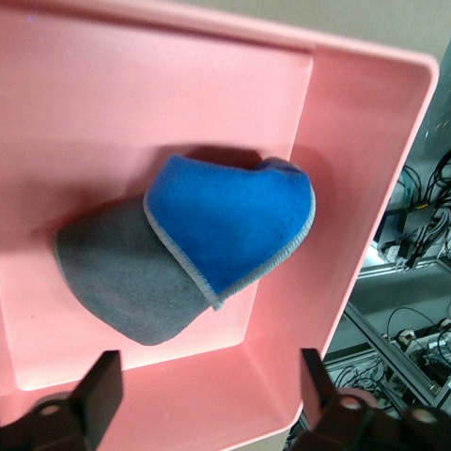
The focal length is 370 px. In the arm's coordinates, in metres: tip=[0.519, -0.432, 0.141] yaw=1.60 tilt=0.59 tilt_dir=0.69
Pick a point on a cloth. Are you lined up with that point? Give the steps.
Cloth: pixel (187, 254)
Where the gripper would land: (165, 254)
Offset right in the image ≈ 0.012 m
Offset up in the image ≈ 0.003 m
Image right, in the arm's axes = (cos(yaw), sin(yaw)) = (cos(1.60), sin(1.60)) = (-0.029, 1.000)
Image up, in the arm's axes = (-sin(yaw), cos(yaw)) = (-1.000, -0.029)
Move = offset right * image right + offset up * image up = 0.012 * (-0.029, 1.000) + 0.003 * (-1.000, -0.029) = (-0.003, 0.012) m
Goal = tip + move = (0.519, -0.432) + (-0.003, 0.012) = (0.516, -0.420) m
Length of the move = sqrt((-0.003)^2 + 0.012^2) = 0.012 m
Lined up (within 0.02 m)? 0.012 < 0.02, so yes
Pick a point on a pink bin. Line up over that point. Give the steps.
Pink bin: pixel (376, 169)
Where the gripper would land: (165, 254)
Offset right in the image ≈ 0.132 m
Offset up in the image ≈ 0.045 m
Image right, in the arm's axes = (cos(yaw), sin(yaw)) = (cos(1.60), sin(1.60)) = (-0.029, 1.000)
Image up, in the arm's axes = (-sin(yaw), cos(yaw)) = (-1.000, -0.029)
Move = offset right * image right + offset up * image up = 0.132 * (-0.029, 1.000) + 0.045 * (-1.000, -0.029) = (-0.049, 0.131) m
Goal = tip + move = (0.519, -0.432) + (-0.049, 0.131) = (0.470, -0.301) m
Length of the move = sqrt((-0.049)^2 + 0.131^2) = 0.140 m
Lined up to begin with (within 0.02 m)? 0.140 >= 0.02, so no
